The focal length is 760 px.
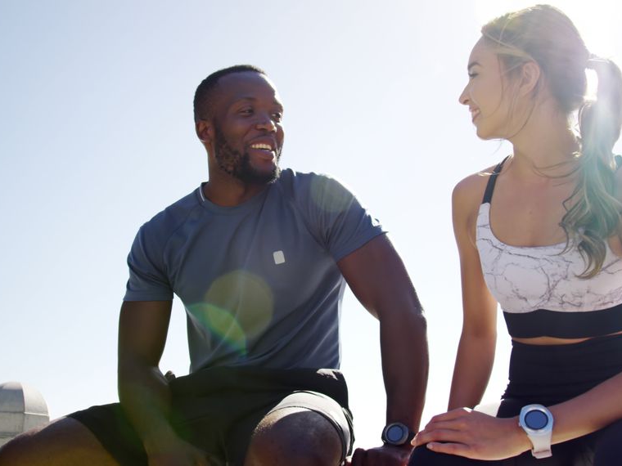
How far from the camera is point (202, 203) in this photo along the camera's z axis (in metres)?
4.04

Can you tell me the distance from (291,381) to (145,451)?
2.53 ft

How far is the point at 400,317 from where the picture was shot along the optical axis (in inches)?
130

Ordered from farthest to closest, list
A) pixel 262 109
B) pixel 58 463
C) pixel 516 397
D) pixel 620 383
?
pixel 262 109, pixel 58 463, pixel 516 397, pixel 620 383

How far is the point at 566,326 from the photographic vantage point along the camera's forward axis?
257cm

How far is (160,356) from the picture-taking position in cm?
387

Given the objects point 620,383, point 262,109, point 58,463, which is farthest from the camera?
point 262,109

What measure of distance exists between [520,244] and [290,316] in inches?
49.2

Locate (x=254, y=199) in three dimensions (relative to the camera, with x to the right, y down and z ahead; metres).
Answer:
(-0.29, -0.17, 3.93)

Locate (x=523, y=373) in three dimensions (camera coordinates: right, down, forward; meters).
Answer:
(0.74, 0.49, 2.65)

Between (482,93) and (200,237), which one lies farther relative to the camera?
(200,237)

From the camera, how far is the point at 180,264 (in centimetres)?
383

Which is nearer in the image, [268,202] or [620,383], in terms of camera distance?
[620,383]

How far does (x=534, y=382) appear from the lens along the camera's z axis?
8.53 ft

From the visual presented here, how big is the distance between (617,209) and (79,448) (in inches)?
97.2

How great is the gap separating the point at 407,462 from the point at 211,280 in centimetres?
151

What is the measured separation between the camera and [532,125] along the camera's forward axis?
2.84 m

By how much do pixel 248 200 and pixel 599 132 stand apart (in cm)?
188

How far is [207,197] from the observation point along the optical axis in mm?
4086

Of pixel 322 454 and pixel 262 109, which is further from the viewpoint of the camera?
pixel 262 109

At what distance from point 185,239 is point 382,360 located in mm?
1239

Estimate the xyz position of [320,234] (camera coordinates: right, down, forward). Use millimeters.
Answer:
(45, 6, 3638)

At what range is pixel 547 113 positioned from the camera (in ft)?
9.30
